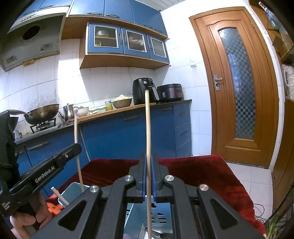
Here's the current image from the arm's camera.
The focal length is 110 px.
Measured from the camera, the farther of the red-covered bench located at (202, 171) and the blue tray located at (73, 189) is the red-covered bench.
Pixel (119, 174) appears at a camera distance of 36.4 cm.
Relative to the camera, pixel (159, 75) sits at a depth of 155.9 cm.
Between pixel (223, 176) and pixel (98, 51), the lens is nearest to pixel (223, 176).
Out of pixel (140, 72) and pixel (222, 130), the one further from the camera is pixel (140, 72).
